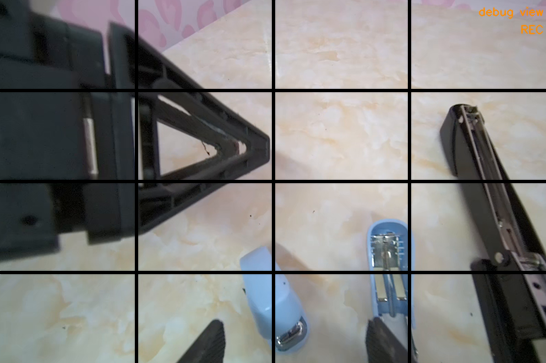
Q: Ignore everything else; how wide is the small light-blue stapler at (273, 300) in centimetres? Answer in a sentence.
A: My estimate is 2.4 centimeters.
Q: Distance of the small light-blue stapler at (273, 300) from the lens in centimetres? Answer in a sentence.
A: The small light-blue stapler at (273, 300) sits about 11.5 centimeters away.
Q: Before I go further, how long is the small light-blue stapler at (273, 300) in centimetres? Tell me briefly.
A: Around 6.5 centimeters, longest side.
